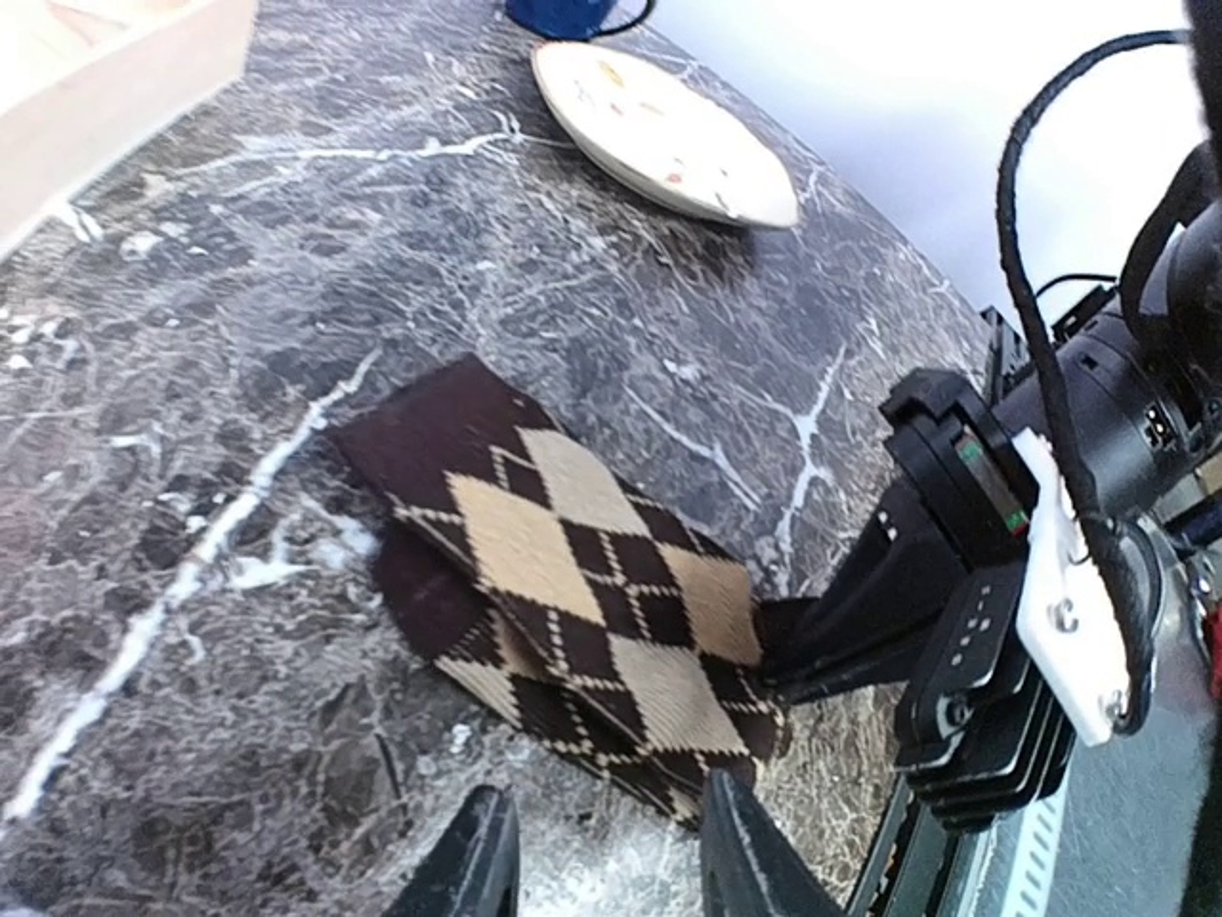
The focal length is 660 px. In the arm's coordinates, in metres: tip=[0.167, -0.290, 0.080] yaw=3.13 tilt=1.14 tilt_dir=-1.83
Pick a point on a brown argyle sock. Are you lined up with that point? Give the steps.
Brown argyle sock: pixel (541, 581)
Going straight down, the gripper lands at: (470, 835)
Offset right in the image: about 0.011 m
Offset up in the image: about 0.068 m
Image right, in the arm's axes = (cos(yaw), sin(yaw)) = (cos(3.13), sin(3.13)) = (-1.000, 0.012)
Image up, in the arm's axes = (-sin(yaw), cos(yaw)) = (-0.012, -1.000)
Move = offset right * image right + offset up * image up = 0.011 * (-1.000, 0.012) + 0.068 * (-0.012, -1.000) = (-0.012, -0.068) m
Target = tip + move = (0.167, -0.290) + (-0.012, -0.068) = (0.155, -0.358) m
Length of the move = sqrt((-0.012)^2 + (-0.068)^2) = 0.069 m
Lined up (within 0.02 m)? 0.069 >= 0.02, so no
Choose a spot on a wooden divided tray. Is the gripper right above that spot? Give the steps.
Wooden divided tray: pixel (100, 75)
Going straight down, the gripper lands at: (470, 835)
Offset right in the image: about -0.183 m
Offset up in the image: about 0.187 m
Image right, in the arm's axes = (cos(yaw), sin(yaw)) = (cos(3.13), sin(3.13)) = (-1.000, 0.012)
Image up, in the arm's axes = (-sin(yaw), cos(yaw)) = (-0.012, -1.000)
Move = offset right * image right + offset up * image up = -0.183 * (-1.000, 0.012) + 0.187 * (-0.012, -1.000) = (0.181, -0.189) m
Target = tip + move = (0.167, -0.290) + (0.181, -0.189) = (0.348, -0.479) m
Length of the move = sqrt(0.181^2 + (-0.189)^2) = 0.262 m
Lined up (within 0.02 m)? 0.262 >= 0.02, so no
